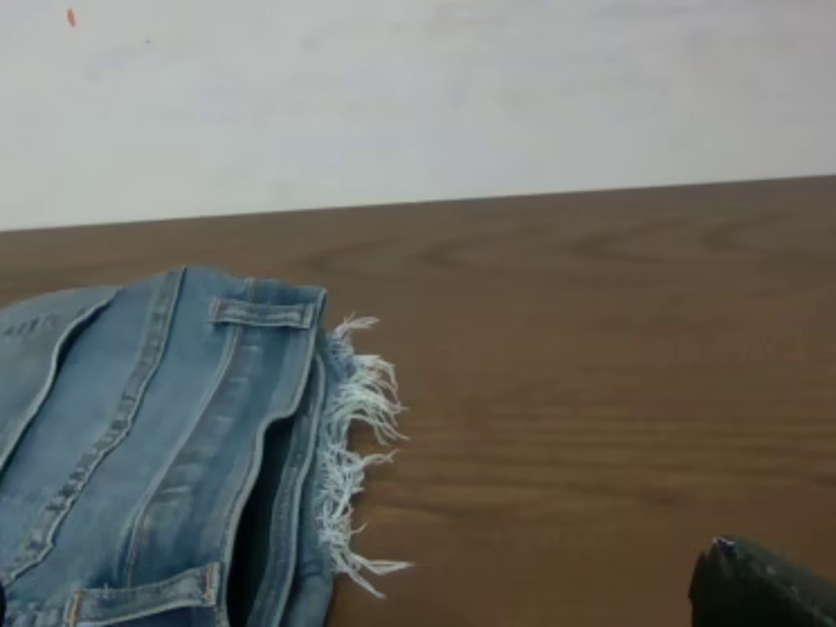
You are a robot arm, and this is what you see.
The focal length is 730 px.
The side offset from the fingertips to the jeans at <111, 441> works out to 9.6 cm to the left.
